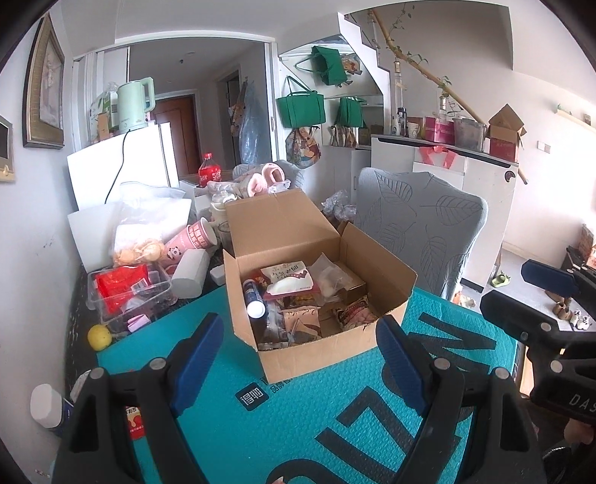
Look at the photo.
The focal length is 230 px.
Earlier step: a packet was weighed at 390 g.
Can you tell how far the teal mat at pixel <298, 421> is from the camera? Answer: The teal mat at pixel <298, 421> sits 24 centimetres from the camera.
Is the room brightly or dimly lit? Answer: The room is brightly lit.
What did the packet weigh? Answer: The packet weighed 390 g.
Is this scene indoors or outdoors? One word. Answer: Indoors
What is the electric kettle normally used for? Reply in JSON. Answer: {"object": "electric kettle", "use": "boiling water"}
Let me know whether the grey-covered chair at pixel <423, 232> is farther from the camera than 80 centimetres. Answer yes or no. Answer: no
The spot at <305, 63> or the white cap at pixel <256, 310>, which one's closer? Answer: For the white cap at pixel <256, 310> versus the spot at <305, 63>, closer to the camera is the white cap at pixel <256, 310>.
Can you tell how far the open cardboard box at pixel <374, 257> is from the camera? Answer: By my estimate, the open cardboard box at pixel <374, 257> is 41 centimetres from the camera.
